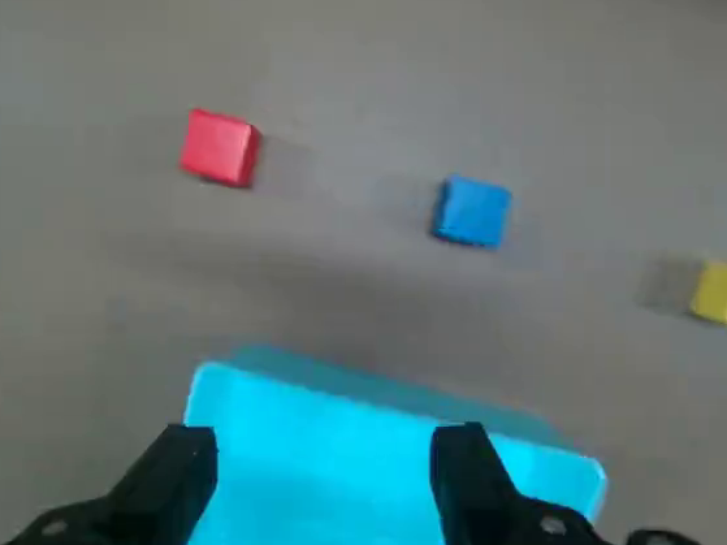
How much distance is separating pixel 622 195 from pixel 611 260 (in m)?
0.06

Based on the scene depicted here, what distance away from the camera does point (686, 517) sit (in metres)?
0.49

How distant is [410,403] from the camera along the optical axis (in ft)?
1.36

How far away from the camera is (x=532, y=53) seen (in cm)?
43.8

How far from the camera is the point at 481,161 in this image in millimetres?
449

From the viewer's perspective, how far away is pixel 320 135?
1.460 feet

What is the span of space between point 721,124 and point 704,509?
1.203 ft

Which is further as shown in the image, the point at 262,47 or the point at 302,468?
the point at 302,468

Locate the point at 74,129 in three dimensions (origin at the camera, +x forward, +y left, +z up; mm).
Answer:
(442, 257, 127)

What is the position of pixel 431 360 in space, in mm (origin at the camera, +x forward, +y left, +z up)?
(469, -63, -82)

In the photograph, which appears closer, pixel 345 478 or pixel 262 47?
pixel 262 47

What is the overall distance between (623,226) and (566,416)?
0.18 metres

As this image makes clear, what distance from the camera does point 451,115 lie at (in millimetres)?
444

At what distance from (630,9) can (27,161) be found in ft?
1.79

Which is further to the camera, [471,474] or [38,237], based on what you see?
[38,237]

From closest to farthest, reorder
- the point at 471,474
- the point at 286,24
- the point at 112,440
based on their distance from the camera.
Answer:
1. the point at 471,474
2. the point at 286,24
3. the point at 112,440

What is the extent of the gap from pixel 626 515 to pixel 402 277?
0.32 meters

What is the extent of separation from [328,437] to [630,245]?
33.1cm

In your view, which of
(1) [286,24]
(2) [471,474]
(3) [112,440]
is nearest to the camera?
(2) [471,474]

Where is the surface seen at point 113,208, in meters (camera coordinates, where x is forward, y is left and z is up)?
(0.450, 0.226, 0.058)

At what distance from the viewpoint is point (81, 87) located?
438 mm

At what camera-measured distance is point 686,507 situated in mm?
489

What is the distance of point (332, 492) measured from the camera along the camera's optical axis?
48.2 centimetres
